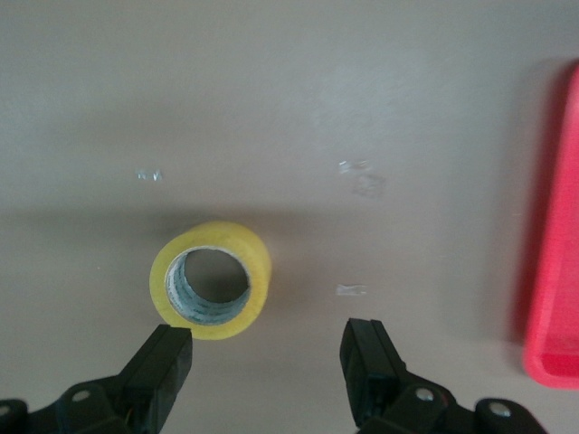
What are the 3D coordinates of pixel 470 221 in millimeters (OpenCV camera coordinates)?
(183, 4, 356)

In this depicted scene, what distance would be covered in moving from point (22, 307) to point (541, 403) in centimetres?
59.0

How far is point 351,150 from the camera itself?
0.348 meters

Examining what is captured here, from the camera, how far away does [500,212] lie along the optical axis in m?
0.353

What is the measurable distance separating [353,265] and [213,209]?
0.516ft

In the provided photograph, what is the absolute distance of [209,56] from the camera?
1.100 ft

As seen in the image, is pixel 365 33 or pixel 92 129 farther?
pixel 92 129

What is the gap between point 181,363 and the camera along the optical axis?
0.538 ft

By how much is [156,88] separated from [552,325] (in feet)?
1.563

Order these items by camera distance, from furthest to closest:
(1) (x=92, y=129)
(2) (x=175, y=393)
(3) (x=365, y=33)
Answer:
1. (1) (x=92, y=129)
2. (3) (x=365, y=33)
3. (2) (x=175, y=393)

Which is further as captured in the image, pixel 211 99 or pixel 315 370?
pixel 315 370

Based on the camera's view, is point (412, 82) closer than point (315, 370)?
Yes

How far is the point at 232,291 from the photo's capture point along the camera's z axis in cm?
37.6

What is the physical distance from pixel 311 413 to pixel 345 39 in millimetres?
402

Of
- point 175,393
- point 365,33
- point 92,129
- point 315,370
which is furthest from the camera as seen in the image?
point 315,370

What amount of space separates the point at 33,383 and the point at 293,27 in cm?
48.4

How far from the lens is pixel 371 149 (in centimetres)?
34.7

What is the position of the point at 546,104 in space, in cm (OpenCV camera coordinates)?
(24.5, -11.0, 33.3)

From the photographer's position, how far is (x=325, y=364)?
0.389m

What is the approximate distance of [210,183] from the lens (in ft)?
1.171

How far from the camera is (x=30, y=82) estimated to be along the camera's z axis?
1.129ft

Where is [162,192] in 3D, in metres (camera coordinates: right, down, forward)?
(-0.133, -0.027, 0.360)

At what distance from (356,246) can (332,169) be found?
84 mm
